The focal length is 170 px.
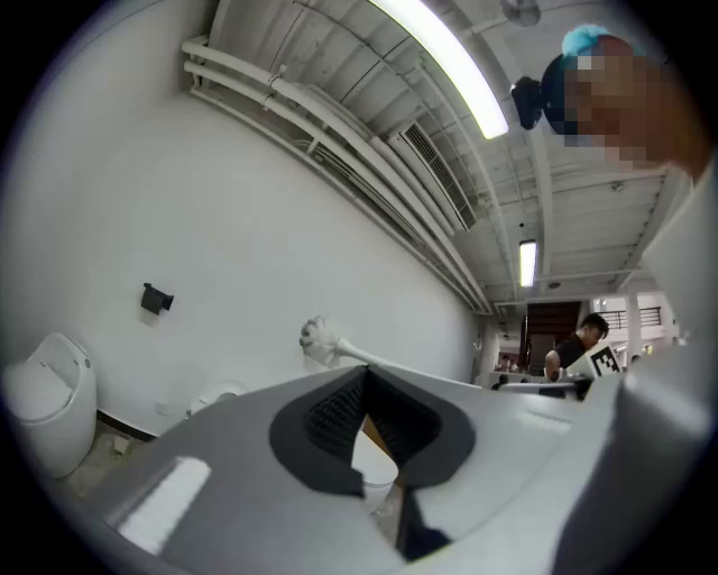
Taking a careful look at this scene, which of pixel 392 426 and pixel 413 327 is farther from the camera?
pixel 413 327

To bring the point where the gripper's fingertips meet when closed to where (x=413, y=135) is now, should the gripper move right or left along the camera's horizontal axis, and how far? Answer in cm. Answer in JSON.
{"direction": "right", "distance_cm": 38.9}

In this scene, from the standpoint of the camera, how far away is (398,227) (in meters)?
1.941

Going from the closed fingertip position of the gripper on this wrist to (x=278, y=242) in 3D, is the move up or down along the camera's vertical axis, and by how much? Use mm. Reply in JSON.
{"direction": "up", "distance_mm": 376}

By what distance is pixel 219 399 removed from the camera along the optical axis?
581 millimetres

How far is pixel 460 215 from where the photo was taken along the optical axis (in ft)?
5.000

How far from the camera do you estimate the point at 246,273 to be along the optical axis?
1.005m

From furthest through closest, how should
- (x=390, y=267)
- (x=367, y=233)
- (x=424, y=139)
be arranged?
(x=390, y=267) > (x=367, y=233) > (x=424, y=139)

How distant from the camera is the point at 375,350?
165.9 centimetres

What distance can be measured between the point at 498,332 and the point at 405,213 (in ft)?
14.335

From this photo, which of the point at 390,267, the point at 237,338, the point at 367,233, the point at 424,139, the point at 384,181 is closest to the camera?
the point at 237,338

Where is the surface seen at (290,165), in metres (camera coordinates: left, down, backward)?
(0.608, -1.031, -1.211)

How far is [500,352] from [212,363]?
560.8 centimetres

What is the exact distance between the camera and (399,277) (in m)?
2.013

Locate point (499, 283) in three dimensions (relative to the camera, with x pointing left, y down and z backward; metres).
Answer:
(-2.821, -0.044, -2.877)

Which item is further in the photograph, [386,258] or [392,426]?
[386,258]

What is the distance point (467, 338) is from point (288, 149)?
4606 millimetres

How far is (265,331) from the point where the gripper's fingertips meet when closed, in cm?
119.2

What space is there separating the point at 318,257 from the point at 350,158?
33.67 inches

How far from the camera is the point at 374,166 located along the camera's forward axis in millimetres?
1282

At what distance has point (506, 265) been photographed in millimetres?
2318

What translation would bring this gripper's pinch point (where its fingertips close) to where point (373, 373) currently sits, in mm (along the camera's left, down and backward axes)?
(0, 1, 12)

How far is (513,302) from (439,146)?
3.444 m

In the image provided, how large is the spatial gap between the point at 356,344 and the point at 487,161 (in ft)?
6.805

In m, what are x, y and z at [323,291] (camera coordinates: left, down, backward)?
(0.305, 0.047, -1.366)

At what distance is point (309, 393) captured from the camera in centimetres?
7.2

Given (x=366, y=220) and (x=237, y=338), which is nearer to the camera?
(x=237, y=338)
